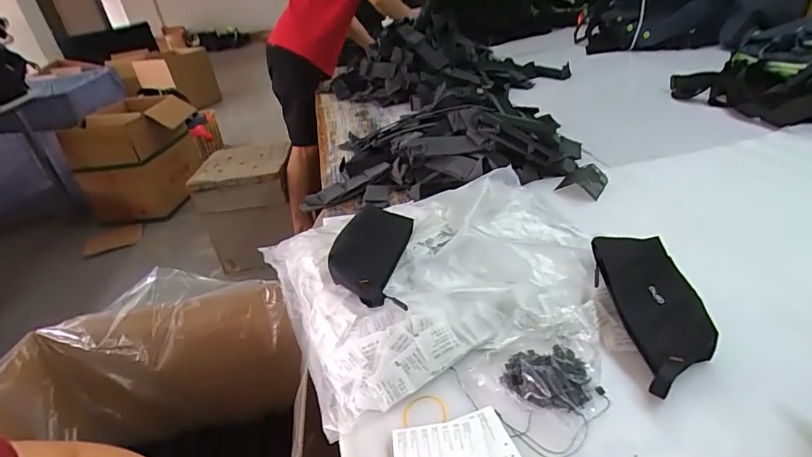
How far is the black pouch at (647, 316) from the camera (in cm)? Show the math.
Edge pixels: (593, 237), (670, 387)
Actual span ≈ 20.0 cm
Span in pixels = sqrt((670 - 593)^2 + (387 - 237)^2) = 169 px
Focal length ≈ 450 px
Depth = focal length * actual span / span in pixels = 450 * 20.0 / 169 = 53.3 cm
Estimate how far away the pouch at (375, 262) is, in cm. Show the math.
Edge pixels: (402, 215), (365, 305)
Actual span ≈ 13.6 cm
Span in pixels = sqrt((402 - 365)^2 + (305 - 215)^2) = 97 px
Depth = focal length * actual span / span in pixels = 450 * 13.6 / 97 = 63.1 cm
